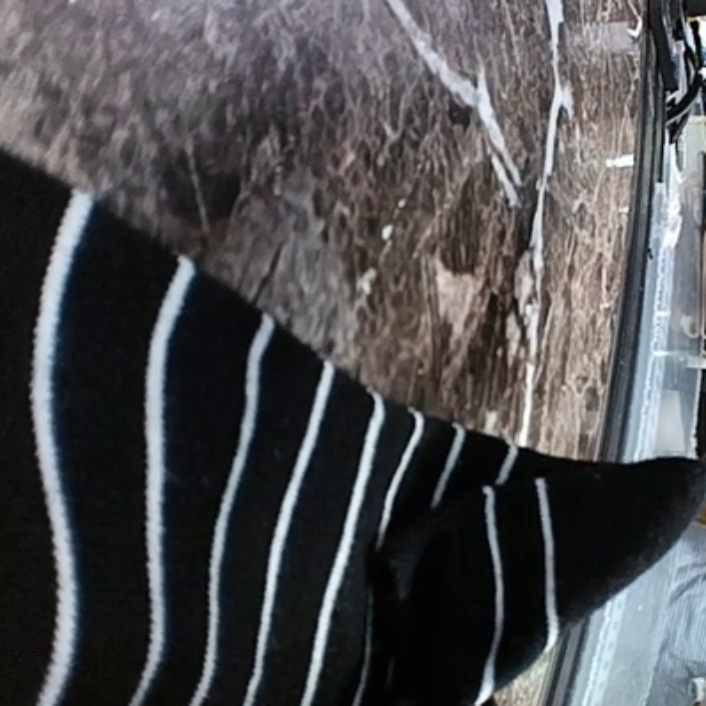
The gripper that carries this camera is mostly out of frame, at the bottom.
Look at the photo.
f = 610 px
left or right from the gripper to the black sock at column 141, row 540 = left
